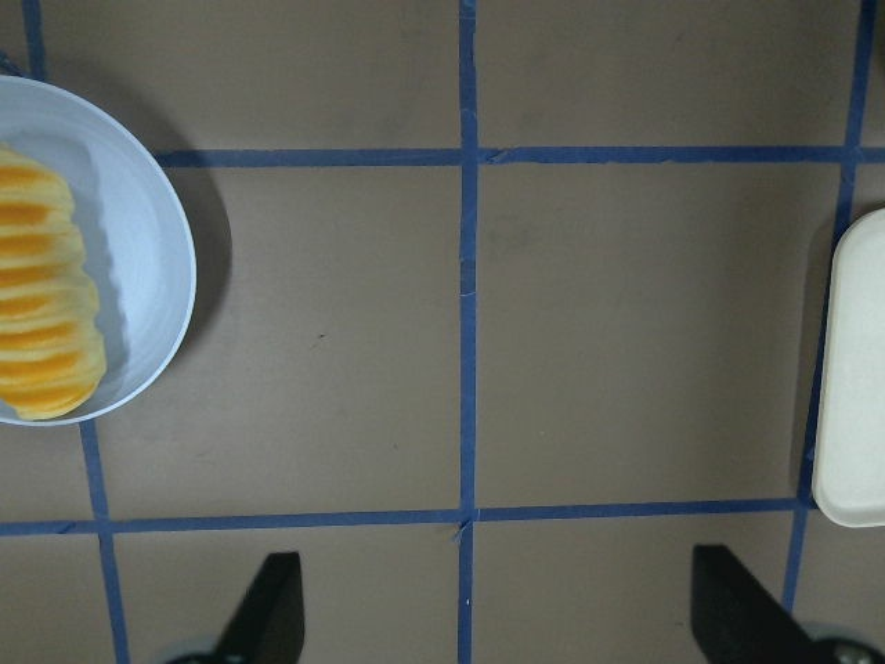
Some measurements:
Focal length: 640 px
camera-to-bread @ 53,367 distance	14.2 inches
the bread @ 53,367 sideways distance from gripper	left 9.2 inches
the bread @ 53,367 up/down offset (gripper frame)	up 0.6 inches
